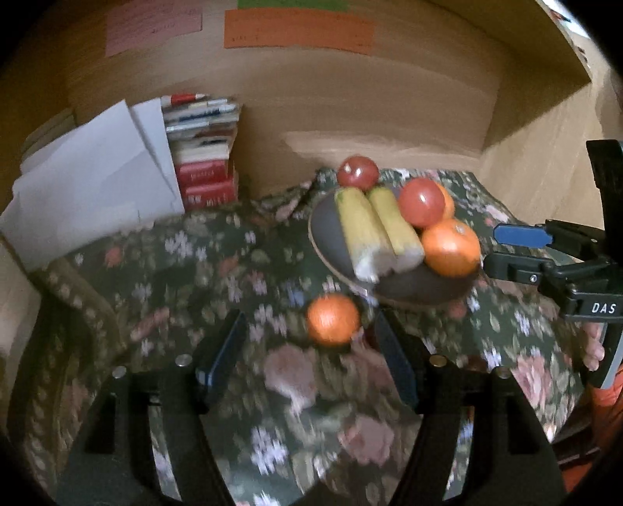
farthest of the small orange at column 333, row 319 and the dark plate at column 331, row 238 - The dark plate.
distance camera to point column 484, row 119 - 13.8 inches.
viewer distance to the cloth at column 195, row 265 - 8.1 inches.
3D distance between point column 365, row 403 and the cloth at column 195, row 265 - 7.3 inches.
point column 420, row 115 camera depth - 13.3 inches.
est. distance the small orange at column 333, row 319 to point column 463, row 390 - 4.0 inches.
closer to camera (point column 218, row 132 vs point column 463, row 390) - Point column 463, row 390.
